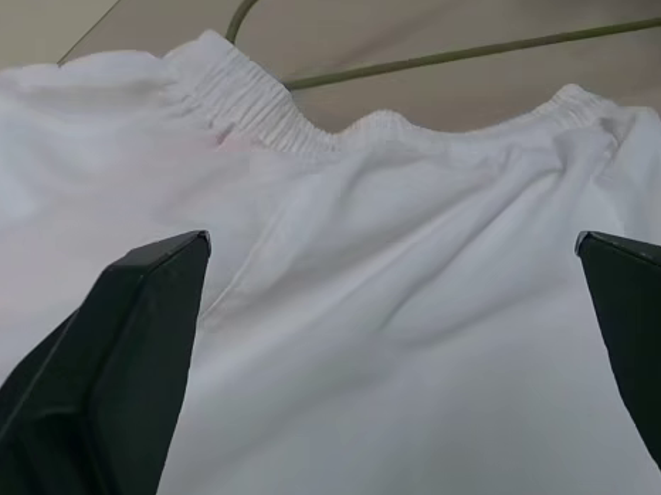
[INFO] Euclidean pixel [138, 187]–pixel [660, 438] (cm): 20.5
[INFO] gathered waistband (x, y): [254, 114]
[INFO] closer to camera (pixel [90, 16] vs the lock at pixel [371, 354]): not in view
